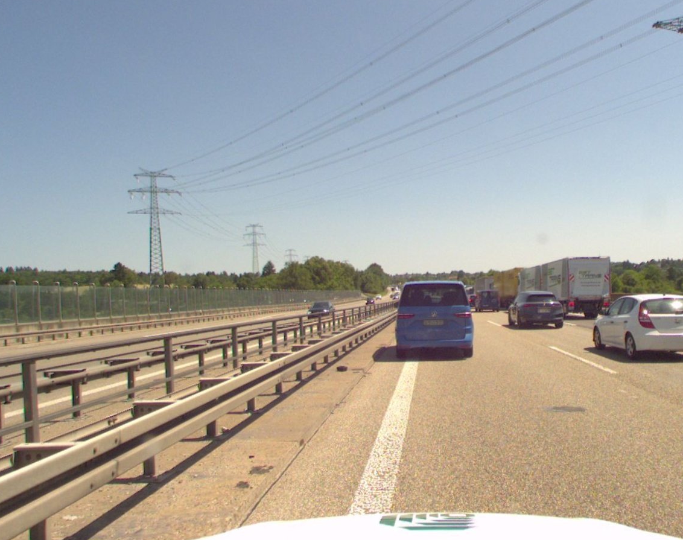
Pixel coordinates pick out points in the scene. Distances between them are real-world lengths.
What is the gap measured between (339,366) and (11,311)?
30.8 metres

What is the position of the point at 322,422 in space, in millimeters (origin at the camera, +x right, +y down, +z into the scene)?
(-163, 1768, 6895)

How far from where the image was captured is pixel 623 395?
796cm

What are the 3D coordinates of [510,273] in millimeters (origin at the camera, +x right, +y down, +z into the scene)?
(17169, 348, 56310)

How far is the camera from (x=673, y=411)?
6.73 m

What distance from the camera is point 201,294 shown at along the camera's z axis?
63.9m

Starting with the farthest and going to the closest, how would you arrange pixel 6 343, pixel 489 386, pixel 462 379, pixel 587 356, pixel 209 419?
1. pixel 6 343
2. pixel 587 356
3. pixel 462 379
4. pixel 489 386
5. pixel 209 419

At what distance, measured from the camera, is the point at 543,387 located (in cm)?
903

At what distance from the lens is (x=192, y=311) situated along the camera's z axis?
61216 millimetres

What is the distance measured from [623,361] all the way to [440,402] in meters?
6.34

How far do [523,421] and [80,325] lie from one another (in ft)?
133

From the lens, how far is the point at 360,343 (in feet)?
58.6

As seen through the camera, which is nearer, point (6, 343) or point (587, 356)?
point (587, 356)

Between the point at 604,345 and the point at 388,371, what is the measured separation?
6833 millimetres

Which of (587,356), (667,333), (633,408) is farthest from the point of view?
(587,356)

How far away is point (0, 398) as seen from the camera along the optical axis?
21.0 feet

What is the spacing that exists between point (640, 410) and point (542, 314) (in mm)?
18292

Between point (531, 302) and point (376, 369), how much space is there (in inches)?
580

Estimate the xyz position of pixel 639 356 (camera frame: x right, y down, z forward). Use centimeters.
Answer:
(664, 189, 1203)

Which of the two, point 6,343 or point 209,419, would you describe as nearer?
point 209,419

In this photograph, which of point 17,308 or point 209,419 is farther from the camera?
point 17,308

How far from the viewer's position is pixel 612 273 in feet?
105

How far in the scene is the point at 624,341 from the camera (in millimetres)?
12886
